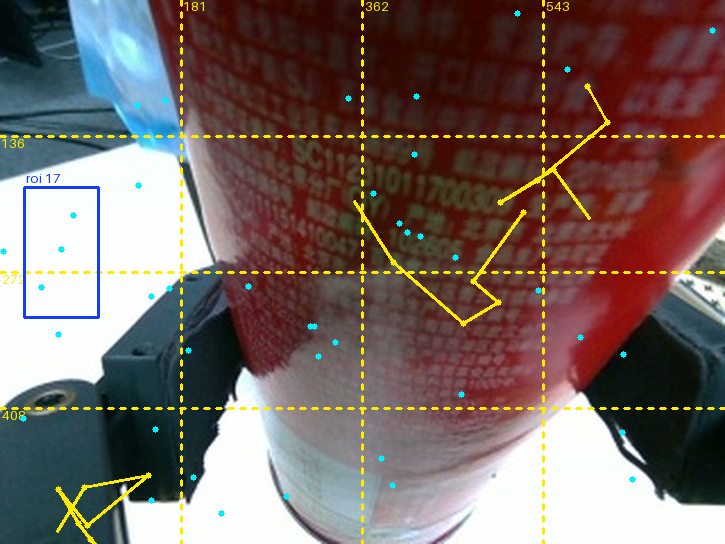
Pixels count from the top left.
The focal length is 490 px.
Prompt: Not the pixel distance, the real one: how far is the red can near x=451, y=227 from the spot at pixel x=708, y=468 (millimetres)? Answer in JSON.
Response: {"result_mm": 63}

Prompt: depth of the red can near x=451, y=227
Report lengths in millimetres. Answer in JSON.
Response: {"result_mm": 43}

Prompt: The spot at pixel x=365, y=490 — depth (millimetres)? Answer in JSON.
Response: {"result_mm": 85}

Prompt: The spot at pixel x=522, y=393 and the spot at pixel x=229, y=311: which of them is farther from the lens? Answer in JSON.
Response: {"result": "spot at pixel x=229, y=311"}

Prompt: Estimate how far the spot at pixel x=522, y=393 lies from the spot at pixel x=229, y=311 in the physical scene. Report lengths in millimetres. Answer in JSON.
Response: {"result_mm": 49}

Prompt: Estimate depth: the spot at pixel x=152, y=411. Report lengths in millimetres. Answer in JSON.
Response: {"result_mm": 70}

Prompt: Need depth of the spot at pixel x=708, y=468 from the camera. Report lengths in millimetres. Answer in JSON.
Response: {"result_mm": 73}

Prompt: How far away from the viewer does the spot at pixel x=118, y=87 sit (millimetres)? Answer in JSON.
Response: {"result_mm": 176}

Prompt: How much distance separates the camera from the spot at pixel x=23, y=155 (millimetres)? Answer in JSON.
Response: {"result_mm": 1402}

